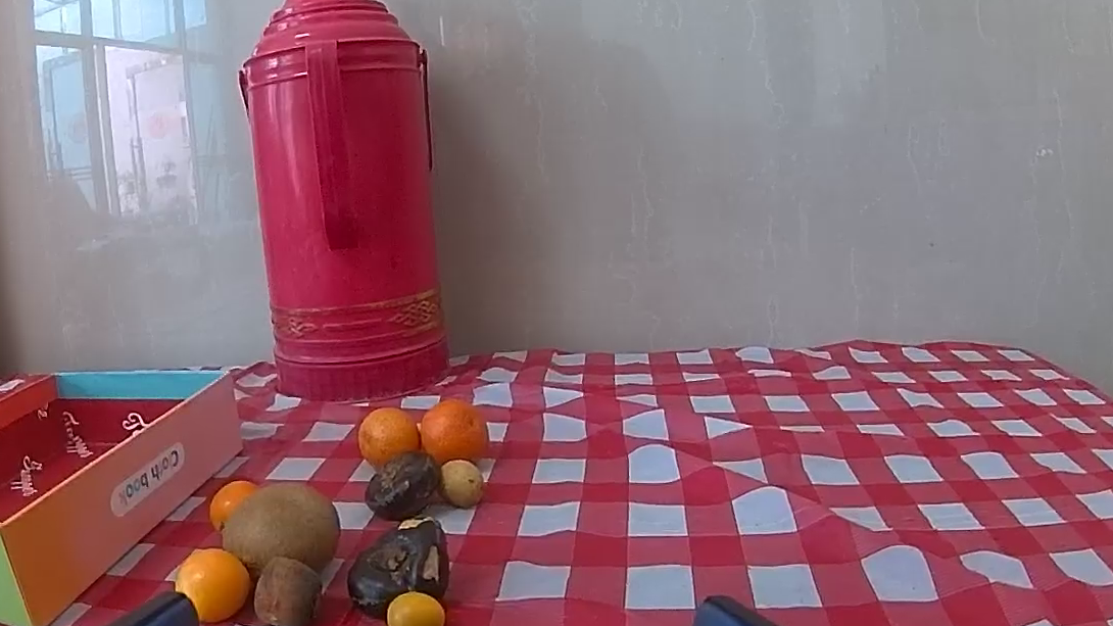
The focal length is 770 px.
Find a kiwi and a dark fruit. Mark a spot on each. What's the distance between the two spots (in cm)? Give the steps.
Kiwi: pixel (283, 519), depth ~ 30.9 cm
Dark fruit: pixel (407, 560), depth ~ 29.0 cm
Gap in the image plane ~ 5.4 cm
Depth gap = 30.9 - 29.0 = 1.9 cm
Distance = sqrt(gap in the image plane**2 + depth gap**2) = sqrt(5.4**2 + 1.9**2) = 5.7 cm
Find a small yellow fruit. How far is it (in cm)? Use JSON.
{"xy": [414, 615], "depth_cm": 27.0}
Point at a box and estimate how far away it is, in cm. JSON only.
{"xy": [118, 449], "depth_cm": 34.5}
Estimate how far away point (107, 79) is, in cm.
65.5
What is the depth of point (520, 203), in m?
0.624
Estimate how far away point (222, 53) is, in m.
0.628
